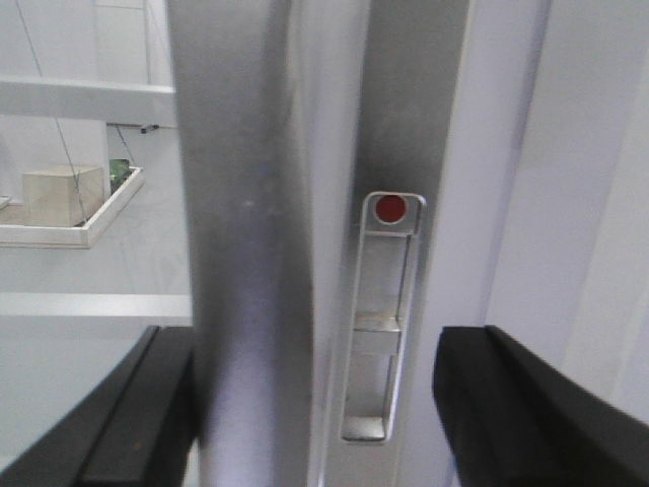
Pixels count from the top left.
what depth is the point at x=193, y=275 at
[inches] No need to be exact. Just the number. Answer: 3
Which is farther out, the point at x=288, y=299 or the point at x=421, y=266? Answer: point at x=421, y=266
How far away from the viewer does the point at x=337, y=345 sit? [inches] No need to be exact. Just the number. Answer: 10
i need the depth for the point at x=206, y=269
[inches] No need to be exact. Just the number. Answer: 3
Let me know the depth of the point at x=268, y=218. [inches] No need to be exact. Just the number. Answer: 3
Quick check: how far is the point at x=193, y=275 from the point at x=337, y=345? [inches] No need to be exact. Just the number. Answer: 7
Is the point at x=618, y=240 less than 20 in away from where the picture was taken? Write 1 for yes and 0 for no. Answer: 1
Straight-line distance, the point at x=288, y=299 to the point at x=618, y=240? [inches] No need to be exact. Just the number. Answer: 8
